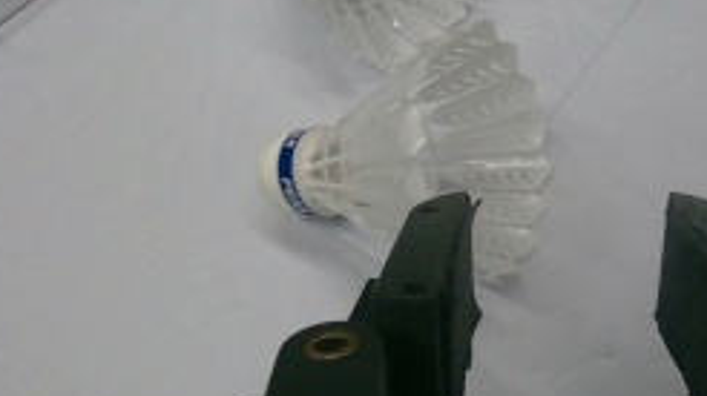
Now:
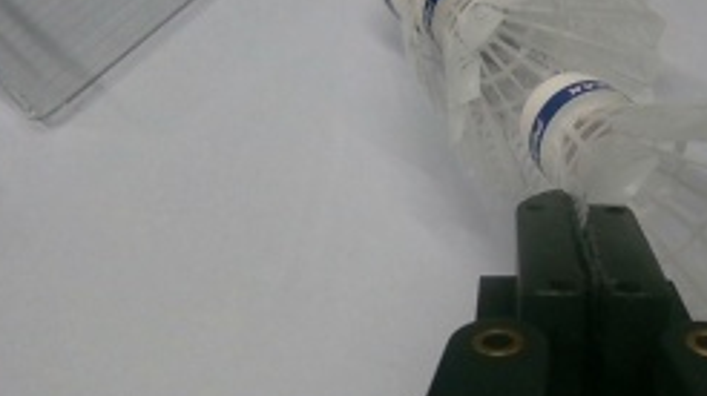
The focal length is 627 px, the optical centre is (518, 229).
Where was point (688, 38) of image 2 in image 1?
out of view
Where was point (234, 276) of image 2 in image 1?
[133, 159]
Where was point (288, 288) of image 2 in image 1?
[183, 159]
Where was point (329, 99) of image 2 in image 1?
[214, 22]
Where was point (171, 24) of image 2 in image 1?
out of view
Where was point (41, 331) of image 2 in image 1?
out of view
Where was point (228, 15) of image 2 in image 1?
out of view
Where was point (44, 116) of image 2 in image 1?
out of view
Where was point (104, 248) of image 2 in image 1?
[9, 157]
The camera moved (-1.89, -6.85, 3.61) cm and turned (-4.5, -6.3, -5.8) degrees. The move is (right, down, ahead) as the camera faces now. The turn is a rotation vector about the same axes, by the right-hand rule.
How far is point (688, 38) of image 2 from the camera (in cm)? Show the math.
Same point in image 1: out of view, so can't triangulate
Depth ~ 20.0 cm
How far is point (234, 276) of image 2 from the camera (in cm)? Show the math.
Same point in image 1: (133, 159)
Lens distortion: small
Corrected for the turn = (133, 159) rotated by (4.5, 6.3, 5.8) degrees = (229, 80)
Shift in y = 80 - 276 = -196 px
Pixels from centre = 80 - 229 = -149 px
Depth = (focal length * move down - pixels from centre * move ahead) / shift = (627 * (-6.85) - (-149) * 3.61) / (-196) = (-4294.95 - (-537.89)) / (-196) = -3757.06 / (-196) = 19.2 cm
